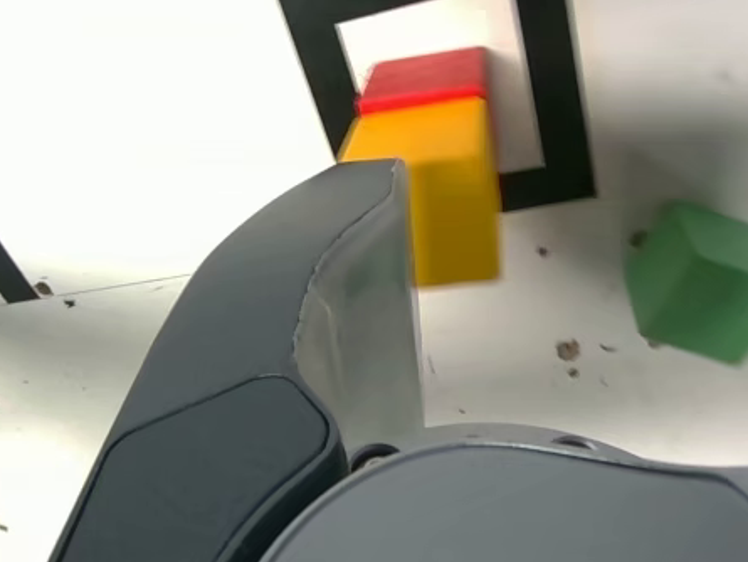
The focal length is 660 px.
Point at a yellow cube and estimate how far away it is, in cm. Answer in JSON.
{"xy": [441, 187], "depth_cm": 16.8}
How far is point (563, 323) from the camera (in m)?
0.291
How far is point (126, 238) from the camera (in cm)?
29.4
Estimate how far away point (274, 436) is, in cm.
6.8
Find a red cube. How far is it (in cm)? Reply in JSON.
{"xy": [422, 78], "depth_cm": 21.2}
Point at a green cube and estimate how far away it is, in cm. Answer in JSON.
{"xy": [710, 280], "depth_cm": 22.3}
